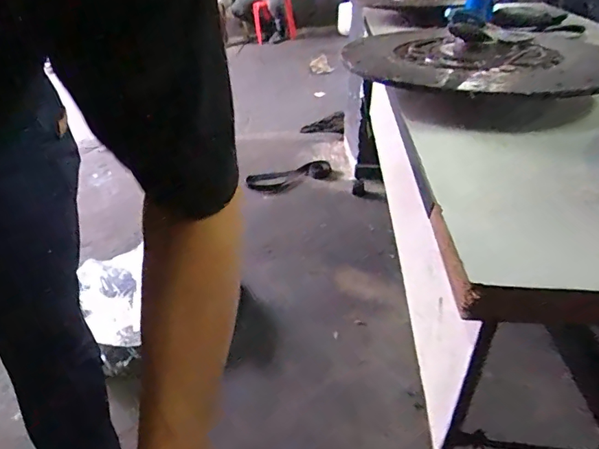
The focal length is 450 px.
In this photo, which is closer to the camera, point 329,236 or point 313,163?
point 329,236

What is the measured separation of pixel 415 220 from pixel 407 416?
47.2cm

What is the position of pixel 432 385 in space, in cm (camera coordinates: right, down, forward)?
(19.3, 23.5, 66.8)

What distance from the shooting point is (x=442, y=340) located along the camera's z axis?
650mm

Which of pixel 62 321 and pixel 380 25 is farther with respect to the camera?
pixel 380 25

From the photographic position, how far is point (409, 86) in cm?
62.1

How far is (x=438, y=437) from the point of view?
1.969ft

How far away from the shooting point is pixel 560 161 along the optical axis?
1.739 feet

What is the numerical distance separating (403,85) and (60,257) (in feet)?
1.721

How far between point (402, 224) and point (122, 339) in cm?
74.2

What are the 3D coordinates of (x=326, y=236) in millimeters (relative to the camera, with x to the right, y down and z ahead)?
(113, 50, 1890)

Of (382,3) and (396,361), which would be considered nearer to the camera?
(396,361)

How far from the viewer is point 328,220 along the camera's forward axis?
6.324 feet

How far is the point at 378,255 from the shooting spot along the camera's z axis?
5.248 ft

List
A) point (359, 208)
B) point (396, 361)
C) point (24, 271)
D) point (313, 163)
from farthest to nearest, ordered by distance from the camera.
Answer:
point (313, 163), point (359, 208), point (396, 361), point (24, 271)

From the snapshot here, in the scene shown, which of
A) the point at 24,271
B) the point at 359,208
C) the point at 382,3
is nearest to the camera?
the point at 24,271

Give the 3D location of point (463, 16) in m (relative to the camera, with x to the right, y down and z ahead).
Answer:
(0.398, -0.507, 1.122)

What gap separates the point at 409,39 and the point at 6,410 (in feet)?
4.068

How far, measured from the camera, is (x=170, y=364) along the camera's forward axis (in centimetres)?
30.4

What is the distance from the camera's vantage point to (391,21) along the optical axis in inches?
54.12

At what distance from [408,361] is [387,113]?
2.543 feet

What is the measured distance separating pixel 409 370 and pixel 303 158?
6.414 ft

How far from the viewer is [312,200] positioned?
2039 millimetres
